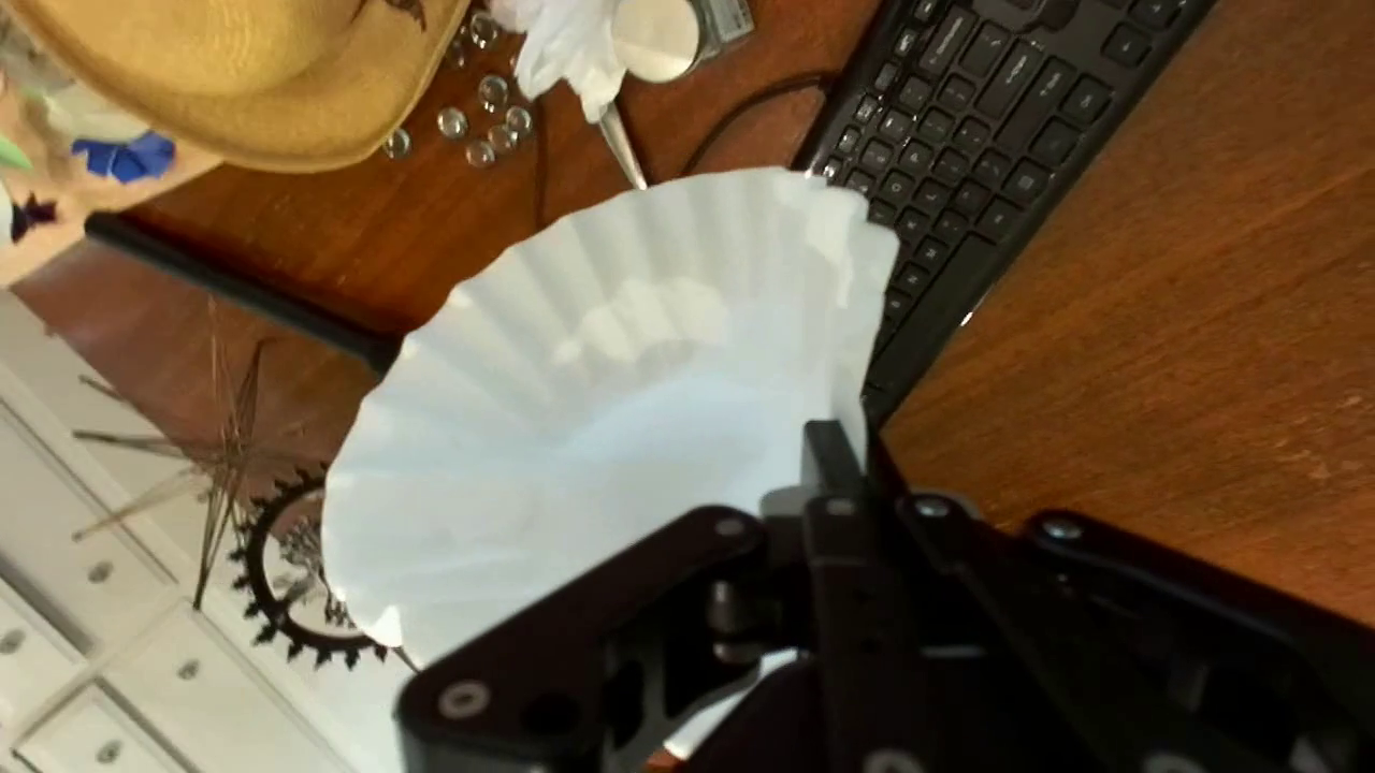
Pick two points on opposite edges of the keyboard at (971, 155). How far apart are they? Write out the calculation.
Actual size ≈ 13.8 cm
Endpoints: (850, 60), (1048, 215)
Apparent size = sqrt((1048 - 850)^2 + (215 - 60)^2) = 251 px
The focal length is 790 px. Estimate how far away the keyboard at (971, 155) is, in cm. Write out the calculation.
Depth = focal length * actual size / apparent size = 790 * 13.8 / 251 = 43.4 cm
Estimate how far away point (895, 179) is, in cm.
44.0
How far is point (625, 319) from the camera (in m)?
0.197
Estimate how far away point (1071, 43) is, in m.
0.389
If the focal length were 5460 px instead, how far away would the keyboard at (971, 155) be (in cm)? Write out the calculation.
Depth = focal length * actual size / apparent size = 5460 * 13.8 / 251 = 300.2 cm
